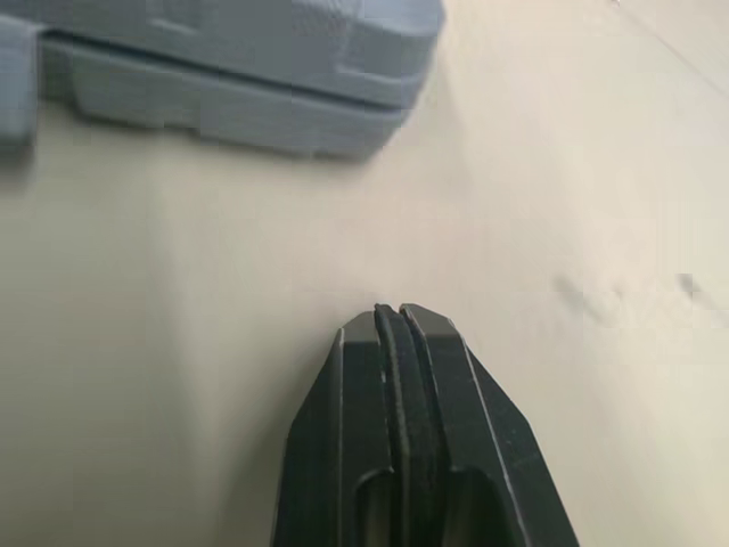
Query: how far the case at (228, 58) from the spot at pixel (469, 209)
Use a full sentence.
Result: The case at (228, 58) and the spot at pixel (469, 209) sit about 7.6 cm from each other.
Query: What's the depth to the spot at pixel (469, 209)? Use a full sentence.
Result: The picture puts the spot at pixel (469, 209) at a depth of 13.0 cm.
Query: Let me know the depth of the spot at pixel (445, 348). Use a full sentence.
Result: Along the camera's viewing axis, the spot at pixel (445, 348) is 7.0 cm out.
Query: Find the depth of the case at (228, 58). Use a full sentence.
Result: Along the camera's viewing axis, the case at (228, 58) is 8.3 cm out.
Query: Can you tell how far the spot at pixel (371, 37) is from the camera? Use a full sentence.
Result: Measured from the camera, the spot at pixel (371, 37) is 8.5 cm away.
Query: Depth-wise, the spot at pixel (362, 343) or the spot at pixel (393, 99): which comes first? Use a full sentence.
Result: Between the spot at pixel (362, 343) and the spot at pixel (393, 99), the one closer to the camera is the spot at pixel (362, 343).
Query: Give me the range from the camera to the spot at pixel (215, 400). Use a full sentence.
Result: As far as I can tell, the spot at pixel (215, 400) is 8.3 cm from the camera.
